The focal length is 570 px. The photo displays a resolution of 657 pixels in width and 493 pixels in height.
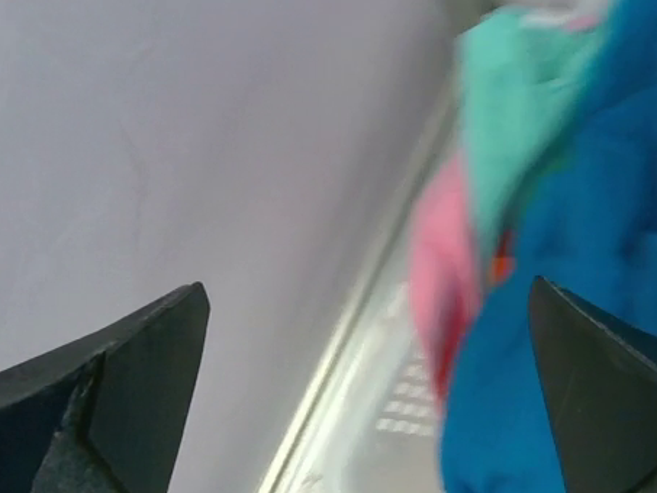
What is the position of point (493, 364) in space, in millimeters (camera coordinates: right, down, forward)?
(70, 50, 238)

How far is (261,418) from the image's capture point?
43.3 cm

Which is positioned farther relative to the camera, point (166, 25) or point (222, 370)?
point (222, 370)

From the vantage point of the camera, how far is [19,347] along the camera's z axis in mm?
277

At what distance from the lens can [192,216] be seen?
0.329 meters

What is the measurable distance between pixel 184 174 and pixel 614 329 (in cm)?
25.4

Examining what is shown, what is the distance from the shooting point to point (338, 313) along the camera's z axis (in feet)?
1.445

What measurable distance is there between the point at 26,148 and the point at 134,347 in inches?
6.91

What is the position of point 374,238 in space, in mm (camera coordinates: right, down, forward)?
(37, -6, 443)

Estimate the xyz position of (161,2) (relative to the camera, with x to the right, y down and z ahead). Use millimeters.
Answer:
(-77, -113, 264)

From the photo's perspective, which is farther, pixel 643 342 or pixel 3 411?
pixel 643 342

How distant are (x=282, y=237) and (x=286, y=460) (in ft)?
0.541

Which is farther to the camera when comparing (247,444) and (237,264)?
(247,444)

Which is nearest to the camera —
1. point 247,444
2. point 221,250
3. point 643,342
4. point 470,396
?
point 643,342

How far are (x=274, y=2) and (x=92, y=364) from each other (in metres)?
0.269

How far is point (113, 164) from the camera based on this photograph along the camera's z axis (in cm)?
27.8

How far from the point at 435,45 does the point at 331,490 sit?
0.347 metres

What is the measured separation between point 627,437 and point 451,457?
16.1 cm

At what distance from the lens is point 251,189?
0.357 m

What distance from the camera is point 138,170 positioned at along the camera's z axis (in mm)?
290

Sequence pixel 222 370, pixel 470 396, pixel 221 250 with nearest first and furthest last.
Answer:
pixel 470 396 < pixel 221 250 < pixel 222 370

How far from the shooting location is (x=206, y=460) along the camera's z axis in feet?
1.392

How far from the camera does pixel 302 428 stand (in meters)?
0.422
